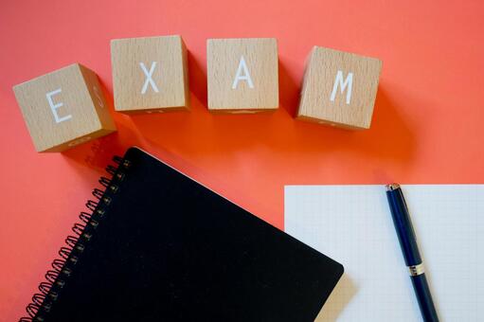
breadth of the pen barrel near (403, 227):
0.011 metres
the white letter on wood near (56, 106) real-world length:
0.019 metres
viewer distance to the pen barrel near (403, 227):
0.297 metres
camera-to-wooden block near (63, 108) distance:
0.273 metres
